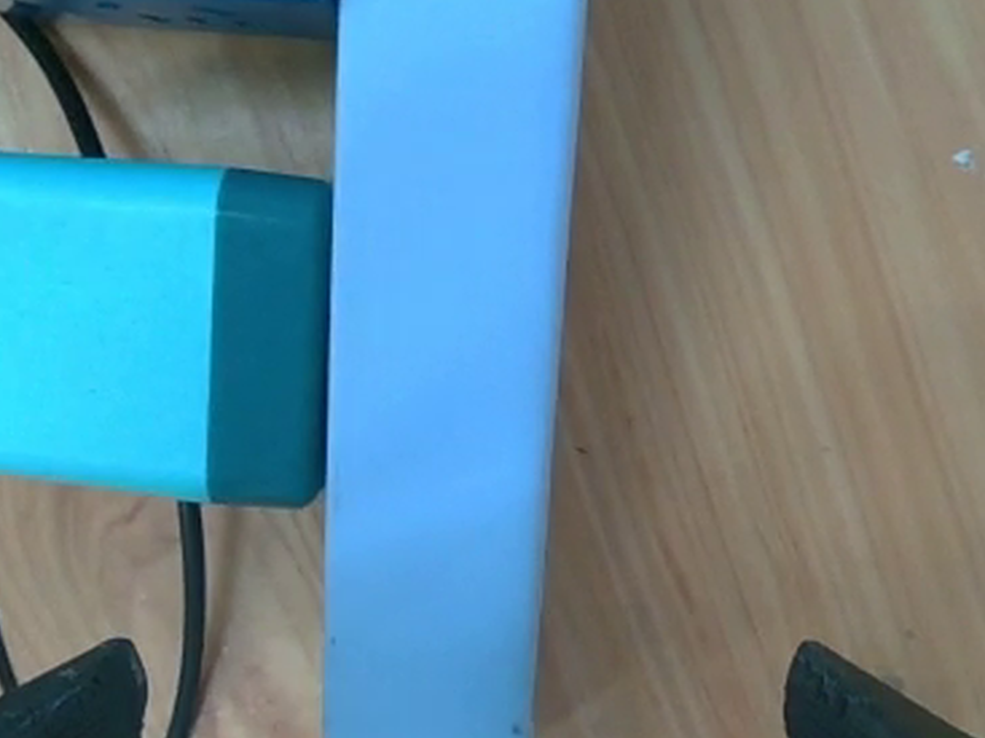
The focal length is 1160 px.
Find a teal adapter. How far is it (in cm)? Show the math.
Position in the image: (143, 264)
Edge pixels: (138, 491), (148, 163)
Size in pixels = √((148 − 138)² + (491 − 163)²) = 328 px
Physical size ≈ 3.9 cm
Depth = focal length × physical size / size in pixels = 1160 × 3.9 / 328 = 13.8 cm
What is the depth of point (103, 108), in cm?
18.1
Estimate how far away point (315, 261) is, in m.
0.136
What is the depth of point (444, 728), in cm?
14.9
